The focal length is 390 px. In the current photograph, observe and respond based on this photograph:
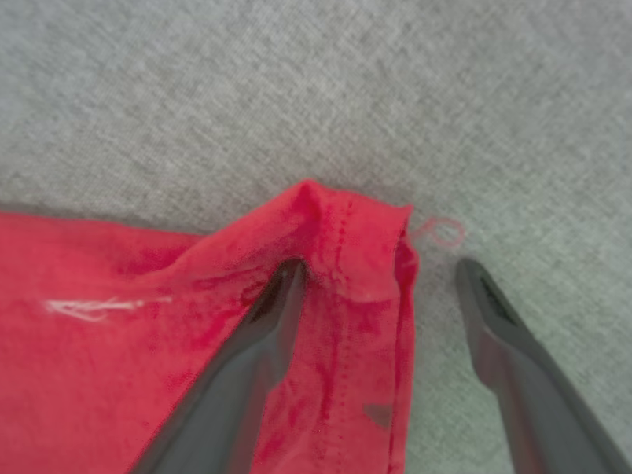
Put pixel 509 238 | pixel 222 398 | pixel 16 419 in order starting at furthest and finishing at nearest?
pixel 16 419 > pixel 509 238 > pixel 222 398

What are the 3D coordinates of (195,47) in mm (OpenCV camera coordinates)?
(-25, -39, 84)

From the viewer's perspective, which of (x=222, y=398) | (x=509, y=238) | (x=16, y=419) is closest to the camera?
(x=222, y=398)

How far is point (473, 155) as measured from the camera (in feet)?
0.277

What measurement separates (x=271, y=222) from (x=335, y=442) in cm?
6.4

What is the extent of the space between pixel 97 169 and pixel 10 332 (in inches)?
1.89

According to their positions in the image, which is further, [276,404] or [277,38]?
[276,404]

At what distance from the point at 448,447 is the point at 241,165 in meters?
0.096

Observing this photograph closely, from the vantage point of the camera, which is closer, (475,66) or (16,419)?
(475,66)

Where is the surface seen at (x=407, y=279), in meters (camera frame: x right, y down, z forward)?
(0.022, 0.010, 0.091)

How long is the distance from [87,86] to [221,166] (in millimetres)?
32

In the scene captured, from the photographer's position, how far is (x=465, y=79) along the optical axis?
0.081 meters

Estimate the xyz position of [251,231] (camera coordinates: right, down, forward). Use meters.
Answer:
(-0.014, -0.001, 0.090)

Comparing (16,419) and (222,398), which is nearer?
(222,398)

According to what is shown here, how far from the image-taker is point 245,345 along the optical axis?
0.254 feet

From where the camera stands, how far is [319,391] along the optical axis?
0.338 feet

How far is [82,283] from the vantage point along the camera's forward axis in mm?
97

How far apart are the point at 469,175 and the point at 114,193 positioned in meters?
0.081

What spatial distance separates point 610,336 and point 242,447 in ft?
0.316

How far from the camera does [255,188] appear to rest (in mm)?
90

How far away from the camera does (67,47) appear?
0.087m

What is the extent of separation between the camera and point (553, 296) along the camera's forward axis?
0.091m

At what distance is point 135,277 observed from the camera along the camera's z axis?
0.096 meters
